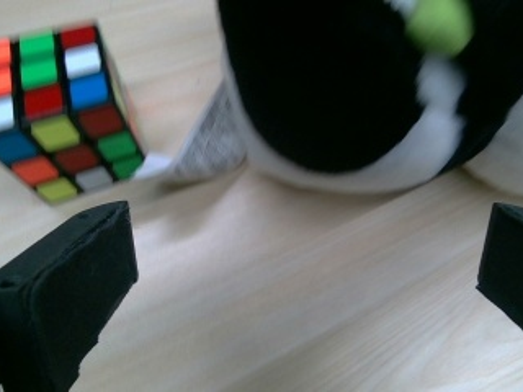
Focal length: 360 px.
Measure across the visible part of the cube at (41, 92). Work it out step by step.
Physical size ~ 7.8 cm
Edge pixels: (23, 35), (73, 195)
Size in pixels = sqrt((73 - 23)**2 + (195 - 35)**2) = 168 px
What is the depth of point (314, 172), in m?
0.146
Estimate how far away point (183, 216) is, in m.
0.184
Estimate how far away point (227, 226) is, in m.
0.182
